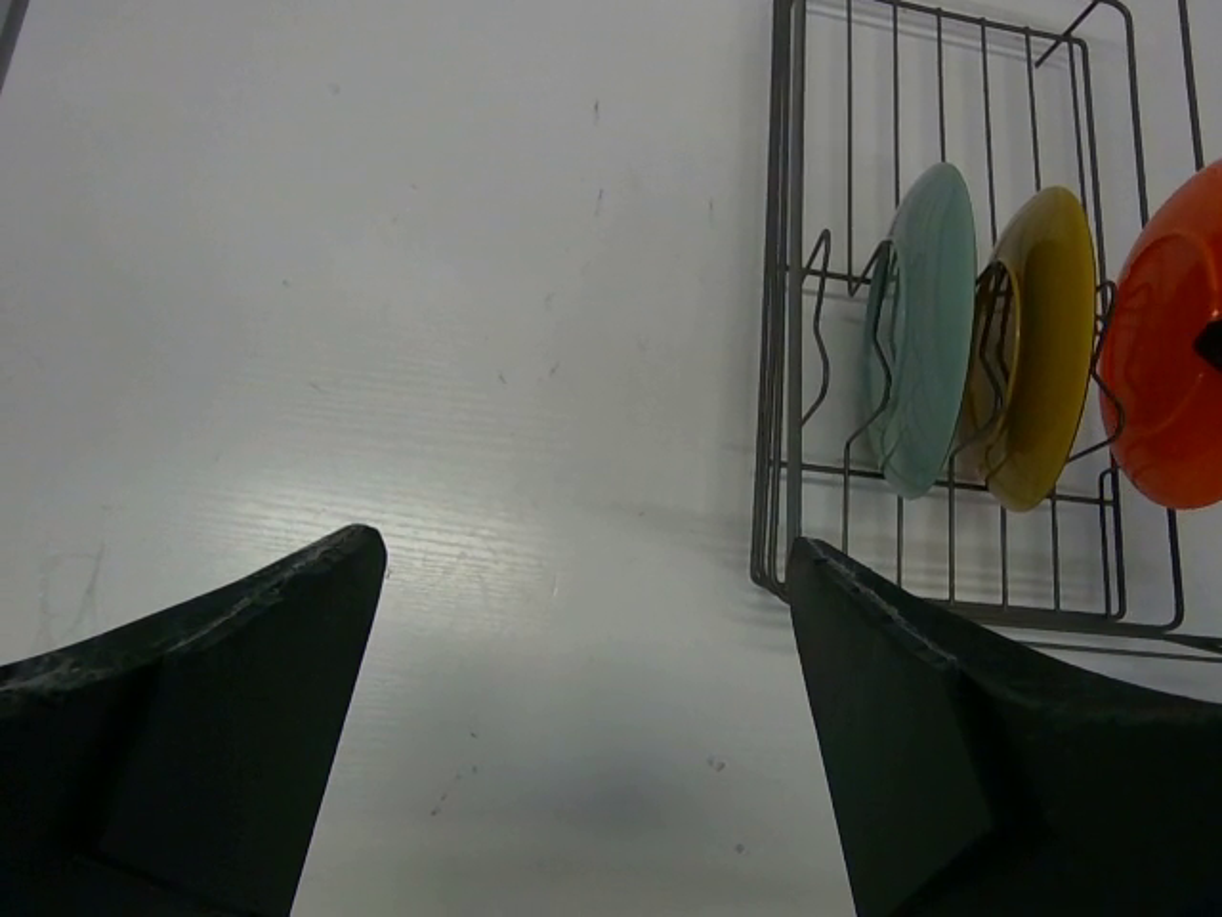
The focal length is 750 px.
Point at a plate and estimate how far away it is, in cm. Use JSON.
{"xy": [919, 306], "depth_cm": 29.6}
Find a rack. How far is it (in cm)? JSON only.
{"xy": [804, 281], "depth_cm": 42.1}
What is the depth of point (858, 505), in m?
0.399
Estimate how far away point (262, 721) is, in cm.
10.2
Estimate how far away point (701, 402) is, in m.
0.398
